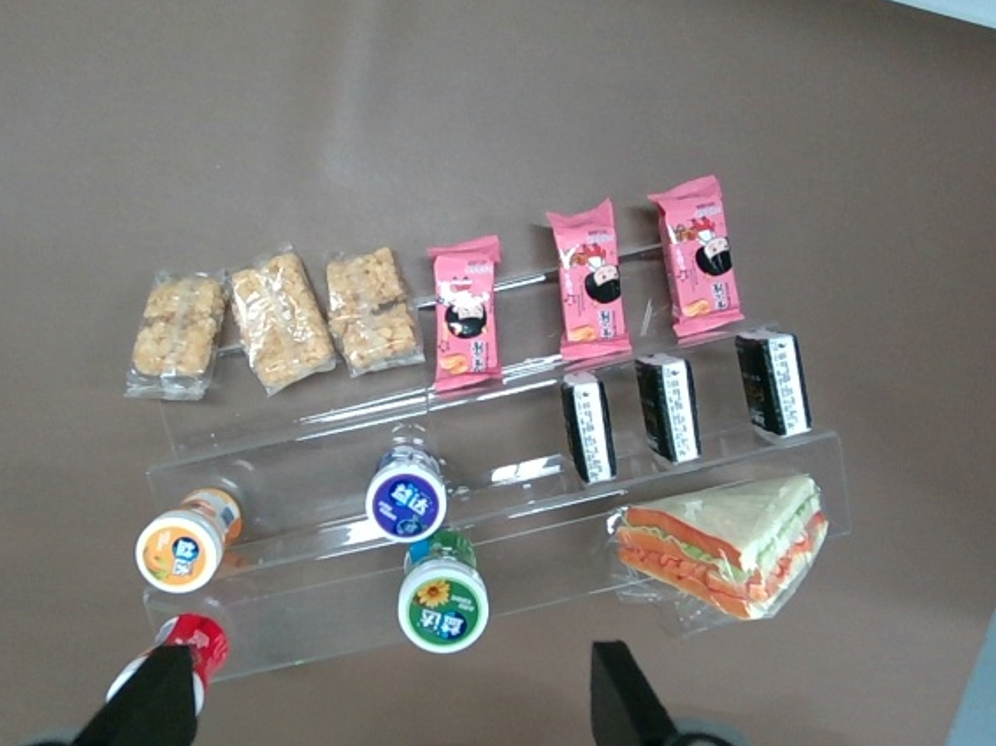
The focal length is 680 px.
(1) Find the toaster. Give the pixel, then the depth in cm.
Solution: The camera can't see the toaster from here.
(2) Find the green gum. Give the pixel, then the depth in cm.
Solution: column 445, row 601, 41 cm
